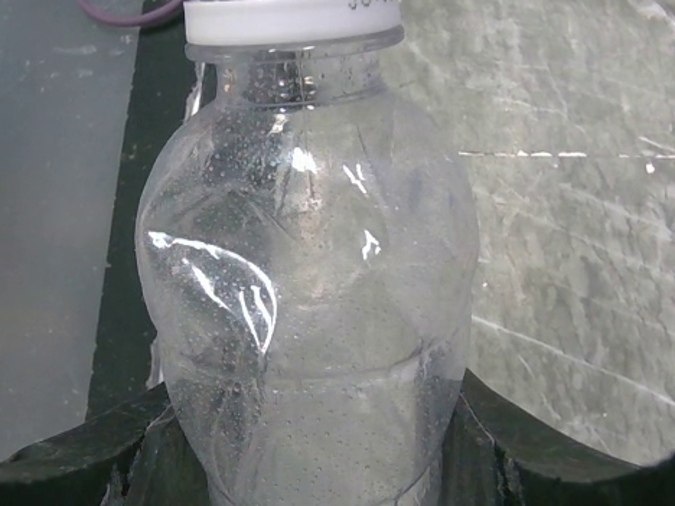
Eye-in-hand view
Prompt: Does the spot at column 49, row 43 lie farther from the camera than the spot at column 166, row 413?
Response: yes

Prompt: Could you estimate how far the spot at column 418, row 314 is from the camera in centimetres? Number only.
Response: 7.9

Prompt: Check: the spot at column 636, row 150 nearer than 90 cm to camera?
Response: yes

